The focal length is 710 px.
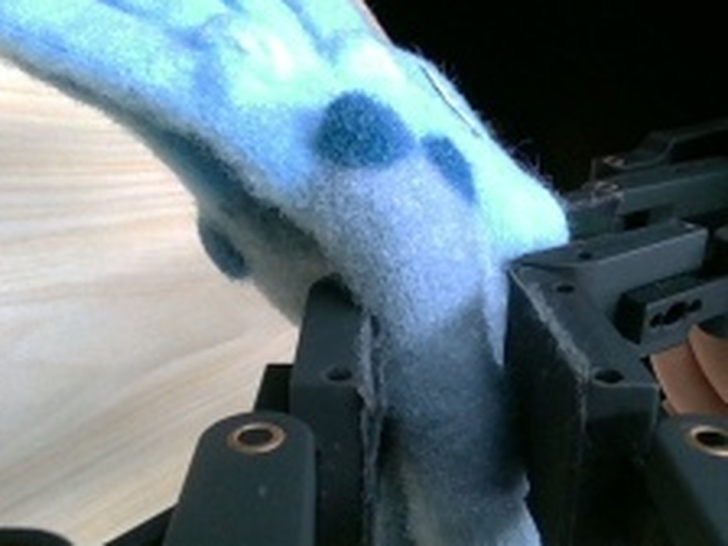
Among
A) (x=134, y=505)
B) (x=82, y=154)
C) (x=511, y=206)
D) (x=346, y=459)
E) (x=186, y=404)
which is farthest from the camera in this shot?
(x=82, y=154)

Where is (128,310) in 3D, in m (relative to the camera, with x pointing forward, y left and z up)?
(0.261, 0.086, -0.014)

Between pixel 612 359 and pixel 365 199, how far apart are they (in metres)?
0.04

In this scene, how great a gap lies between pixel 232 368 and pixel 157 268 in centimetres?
5.0

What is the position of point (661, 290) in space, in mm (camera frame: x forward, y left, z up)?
(113, -48, -3)

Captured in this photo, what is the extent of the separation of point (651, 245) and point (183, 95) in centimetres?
7.3

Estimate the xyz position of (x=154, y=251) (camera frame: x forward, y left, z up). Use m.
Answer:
(0.285, 0.084, 0.008)

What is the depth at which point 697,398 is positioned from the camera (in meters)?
0.19

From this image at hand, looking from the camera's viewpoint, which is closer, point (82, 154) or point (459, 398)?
point (459, 398)

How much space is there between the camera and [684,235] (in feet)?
0.41

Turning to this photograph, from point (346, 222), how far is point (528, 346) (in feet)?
0.09

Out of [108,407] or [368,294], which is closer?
[368,294]

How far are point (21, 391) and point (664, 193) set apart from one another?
0.624ft

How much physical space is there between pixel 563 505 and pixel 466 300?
0.03 m

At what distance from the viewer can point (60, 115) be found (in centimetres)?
28.8

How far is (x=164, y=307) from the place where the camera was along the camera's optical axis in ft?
0.90

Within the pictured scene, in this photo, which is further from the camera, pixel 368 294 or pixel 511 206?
pixel 511 206

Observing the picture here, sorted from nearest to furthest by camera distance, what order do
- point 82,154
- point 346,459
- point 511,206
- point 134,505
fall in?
point 346,459
point 511,206
point 134,505
point 82,154

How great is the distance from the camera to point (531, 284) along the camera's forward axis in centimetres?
9.6

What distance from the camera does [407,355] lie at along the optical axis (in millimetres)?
90

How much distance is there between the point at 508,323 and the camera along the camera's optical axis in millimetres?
99

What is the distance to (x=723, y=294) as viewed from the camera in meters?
0.13

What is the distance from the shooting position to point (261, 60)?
9.6 cm
